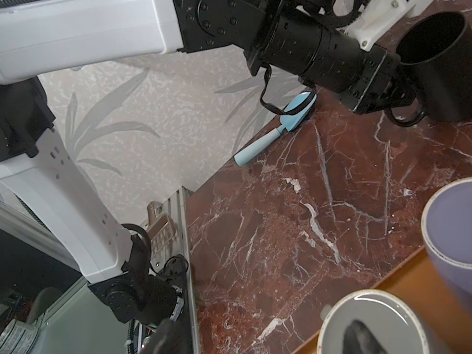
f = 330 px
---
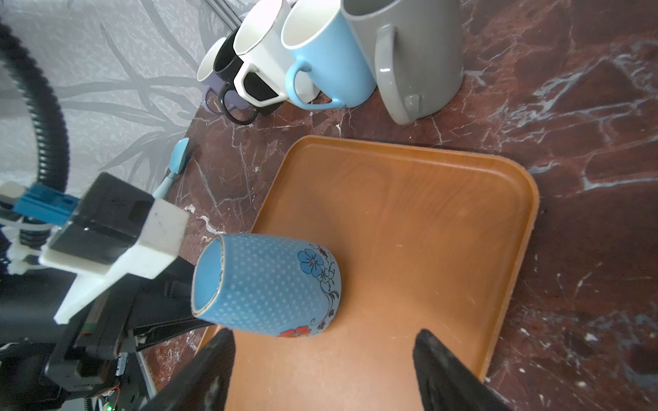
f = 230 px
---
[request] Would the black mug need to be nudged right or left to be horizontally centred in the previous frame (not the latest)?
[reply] Left
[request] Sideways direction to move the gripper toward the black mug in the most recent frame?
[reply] Left
